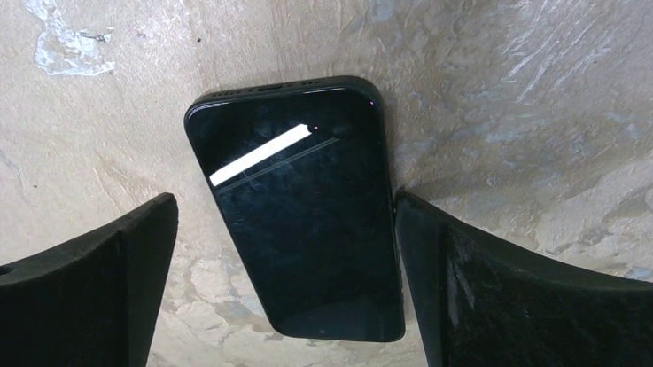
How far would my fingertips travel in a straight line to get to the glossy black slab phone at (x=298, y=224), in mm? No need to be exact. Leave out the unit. 14
